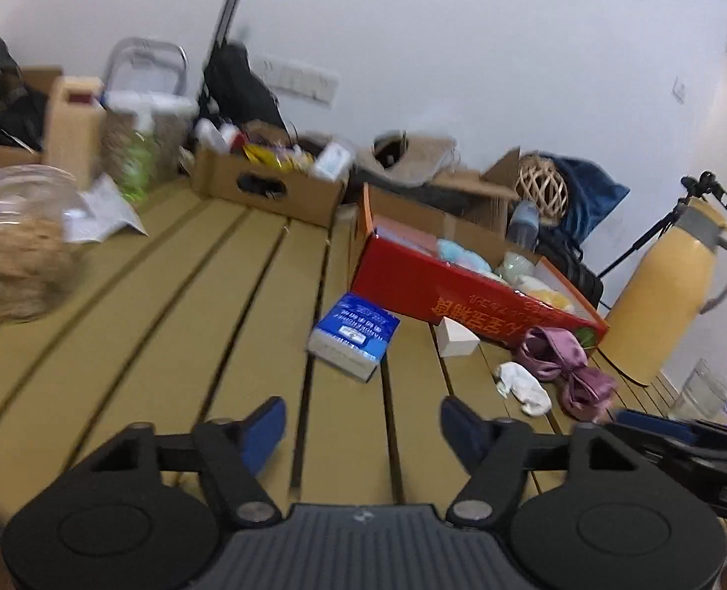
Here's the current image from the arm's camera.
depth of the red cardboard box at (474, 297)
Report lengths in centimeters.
36.5 cm
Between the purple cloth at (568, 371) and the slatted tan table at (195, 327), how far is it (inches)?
13.9 in
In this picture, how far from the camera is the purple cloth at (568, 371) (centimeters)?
33.8 cm
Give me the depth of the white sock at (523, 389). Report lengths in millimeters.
325 mm
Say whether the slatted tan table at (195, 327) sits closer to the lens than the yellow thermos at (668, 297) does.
yes
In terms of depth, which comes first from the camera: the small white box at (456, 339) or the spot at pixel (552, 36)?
the small white box at (456, 339)
